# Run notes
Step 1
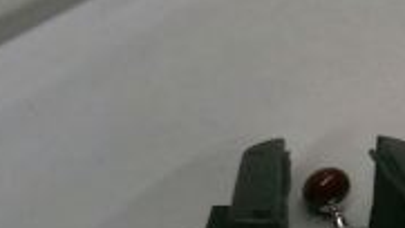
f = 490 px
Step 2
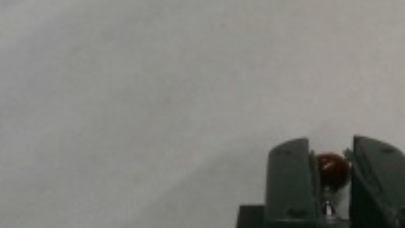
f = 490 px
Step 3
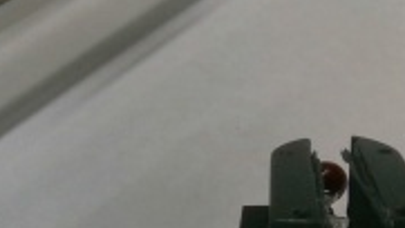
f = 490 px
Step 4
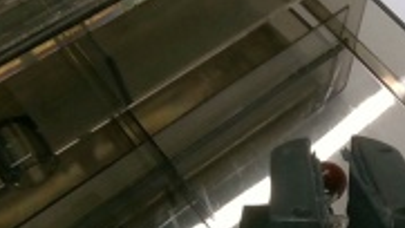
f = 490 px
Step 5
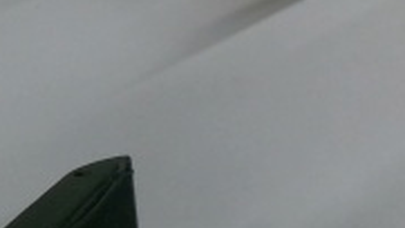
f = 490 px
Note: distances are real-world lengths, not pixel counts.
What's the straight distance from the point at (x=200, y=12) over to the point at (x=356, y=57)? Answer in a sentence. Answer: Taking depth into account, the point at (x=200, y=12) and the point at (x=356, y=57) are 6.2 centimetres apart.
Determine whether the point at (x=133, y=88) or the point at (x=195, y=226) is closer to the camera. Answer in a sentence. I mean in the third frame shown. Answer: The nearer to the camera, of the point at (x=133, y=88) and the point at (x=195, y=226), is the point at (x=195, y=226).
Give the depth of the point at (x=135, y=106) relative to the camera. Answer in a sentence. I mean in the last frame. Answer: The scene depth at the point at (x=135, y=106) is 16.7 centimetres.
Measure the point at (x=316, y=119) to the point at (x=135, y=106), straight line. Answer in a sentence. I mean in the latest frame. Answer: Measured in 3D, the distance from the point at (x=316, y=119) to the point at (x=135, y=106) is 6.0 centimetres.
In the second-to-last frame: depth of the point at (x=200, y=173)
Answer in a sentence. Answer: The distance between the lens and the point at (x=200, y=173) is 18.0 centimetres.
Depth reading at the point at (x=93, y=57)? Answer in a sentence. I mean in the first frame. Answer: Along the camera's viewing axis, the point at (x=93, y=57) is 14.0 centimetres out.
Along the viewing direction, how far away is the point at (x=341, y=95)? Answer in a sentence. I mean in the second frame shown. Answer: The estimated depth of the point at (x=341, y=95) from the camera is 12.5 centimetres.
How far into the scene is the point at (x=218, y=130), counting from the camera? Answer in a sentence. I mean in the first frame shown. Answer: The distance between the lens and the point at (x=218, y=130) is 12.6 centimetres.
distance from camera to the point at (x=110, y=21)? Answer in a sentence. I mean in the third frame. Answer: From where the picture was taken, the point at (x=110, y=21) is about 19.0 centimetres away.
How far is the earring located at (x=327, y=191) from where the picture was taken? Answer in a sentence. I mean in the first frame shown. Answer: In camera coordinates, the earring located at (x=327, y=191) has a depth of 10.9 centimetres.
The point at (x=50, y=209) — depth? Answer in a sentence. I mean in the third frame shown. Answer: In camera coordinates, the point at (x=50, y=209) has a depth of 15.6 centimetres.
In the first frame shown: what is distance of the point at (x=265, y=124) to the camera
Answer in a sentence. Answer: The scene depth at the point at (x=265, y=124) is 12.7 centimetres.
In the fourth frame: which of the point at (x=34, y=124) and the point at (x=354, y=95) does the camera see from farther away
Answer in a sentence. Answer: When the point at (x=34, y=124) and the point at (x=354, y=95) are compared by camera distance, the farther is the point at (x=354, y=95).
